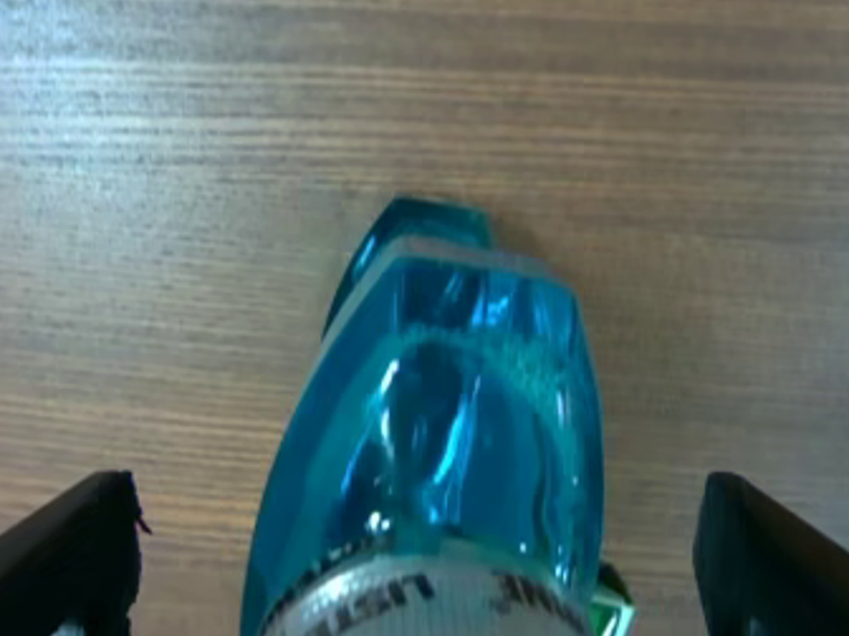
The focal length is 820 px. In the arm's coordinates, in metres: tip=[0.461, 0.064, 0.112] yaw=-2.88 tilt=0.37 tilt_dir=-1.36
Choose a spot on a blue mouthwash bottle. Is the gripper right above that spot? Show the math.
Blue mouthwash bottle: at (425, 559)
Spot straight below the gripper: (413, 513)
Error right in the picture ≈ 0.001 m
Error up in the picture ≈ 0.006 m (measured parallel to the ground, though from here the point appears below the landing spot)
Picture right, in the arm's axes = (cos(yaw), sin(yaw)) = (cos(-2.88), sin(-2.88)) = (-0.966, -0.259)
Picture up, in the arm's axes = (-sin(yaw), cos(yaw)) = (0.259, -0.966)
Move = error right · picture right + error up · picture up = 0.001 · (-0.966, -0.259) + 0.006 · (0.259, -0.966) = (0.001, -0.006) m
Target = tip + move = (0.461, 0.064) + (0.001, -0.006) = (0.462, 0.058) m
Distance to move = √(0.001² + (-0.006)²) = 0.006 m
Lined up (within 0.02 m)? 0.006 < 0.02, so yes
